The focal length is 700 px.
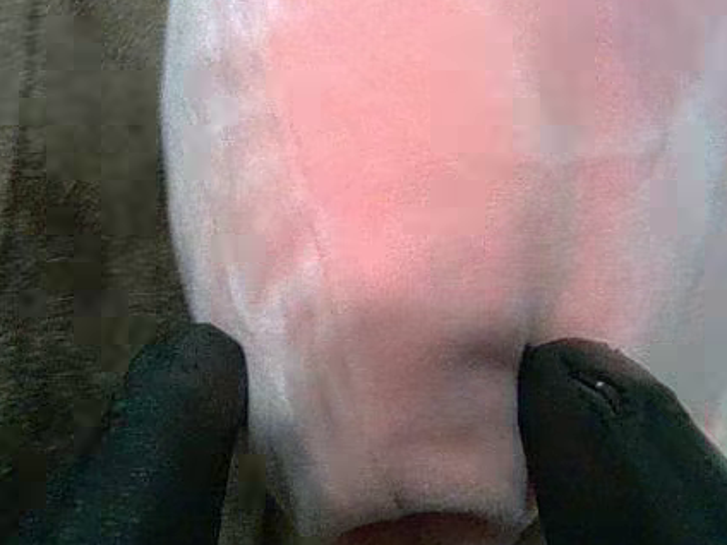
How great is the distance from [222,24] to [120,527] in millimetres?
78

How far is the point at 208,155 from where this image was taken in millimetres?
105

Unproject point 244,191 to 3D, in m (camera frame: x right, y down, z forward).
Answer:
(-0.017, -0.011, 0.099)

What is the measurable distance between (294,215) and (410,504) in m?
0.040

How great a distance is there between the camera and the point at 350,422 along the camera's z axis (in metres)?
0.086

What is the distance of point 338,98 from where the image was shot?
0.098 m

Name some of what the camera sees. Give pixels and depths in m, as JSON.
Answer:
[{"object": "fabric", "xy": [458, 163], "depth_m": 0.095}]

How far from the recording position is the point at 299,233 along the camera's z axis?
92mm

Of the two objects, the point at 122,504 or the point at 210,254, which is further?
the point at 210,254

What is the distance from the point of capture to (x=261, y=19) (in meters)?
0.106

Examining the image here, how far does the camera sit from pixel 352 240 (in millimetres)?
90

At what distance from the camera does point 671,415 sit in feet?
0.242

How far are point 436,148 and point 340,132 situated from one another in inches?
0.51

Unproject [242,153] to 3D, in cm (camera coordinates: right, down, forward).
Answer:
(-1.7, -1.7, 10.1)

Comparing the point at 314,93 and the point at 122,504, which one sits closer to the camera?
the point at 122,504

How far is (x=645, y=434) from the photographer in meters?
0.071
